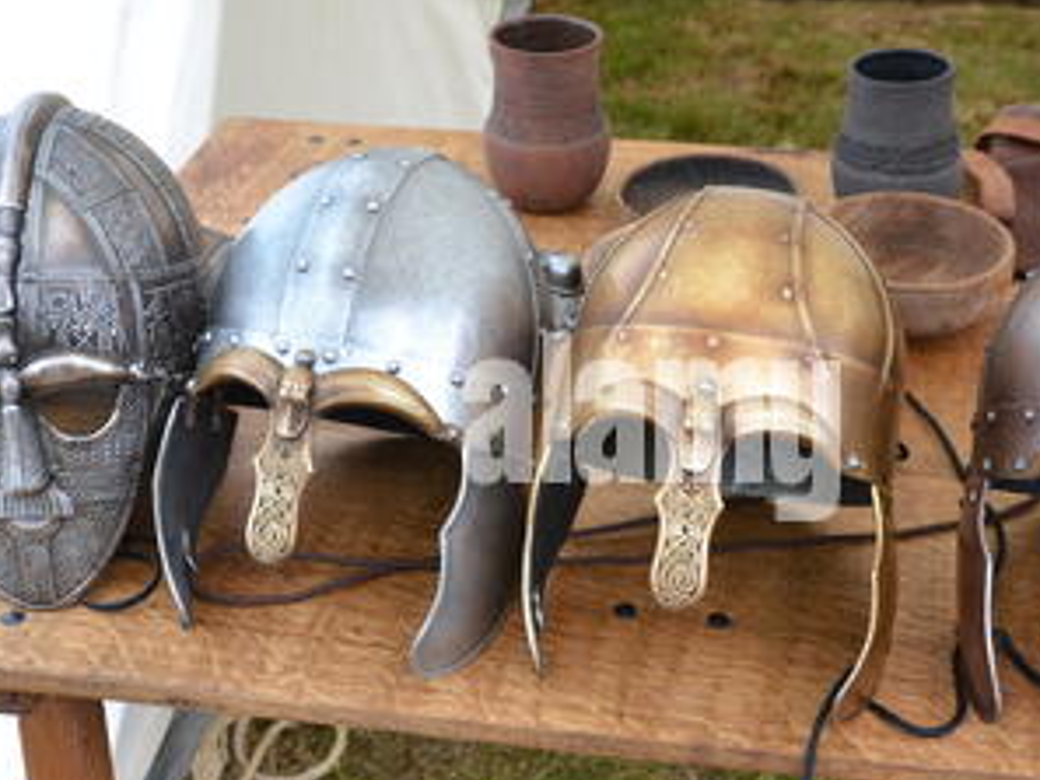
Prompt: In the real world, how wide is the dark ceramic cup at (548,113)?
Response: 0.08 metres

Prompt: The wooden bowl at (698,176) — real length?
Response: 0.12 metres

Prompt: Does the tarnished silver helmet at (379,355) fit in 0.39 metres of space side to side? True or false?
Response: true

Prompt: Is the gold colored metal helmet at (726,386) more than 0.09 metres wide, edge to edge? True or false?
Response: true

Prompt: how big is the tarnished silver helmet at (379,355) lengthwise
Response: 0.28 metres

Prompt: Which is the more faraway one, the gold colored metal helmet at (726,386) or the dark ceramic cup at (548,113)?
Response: the dark ceramic cup

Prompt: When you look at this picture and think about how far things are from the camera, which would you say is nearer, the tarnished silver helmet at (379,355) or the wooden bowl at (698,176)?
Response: the tarnished silver helmet

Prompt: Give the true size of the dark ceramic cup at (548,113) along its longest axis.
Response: 0.13 metres

